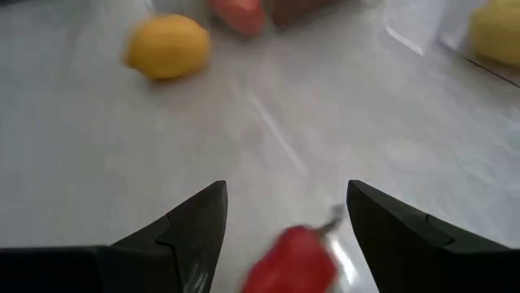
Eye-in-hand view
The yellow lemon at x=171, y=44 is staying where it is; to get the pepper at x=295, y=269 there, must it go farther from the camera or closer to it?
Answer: Farther
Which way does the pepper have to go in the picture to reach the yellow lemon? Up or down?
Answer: Up
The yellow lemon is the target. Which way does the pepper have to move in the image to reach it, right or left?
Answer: Left
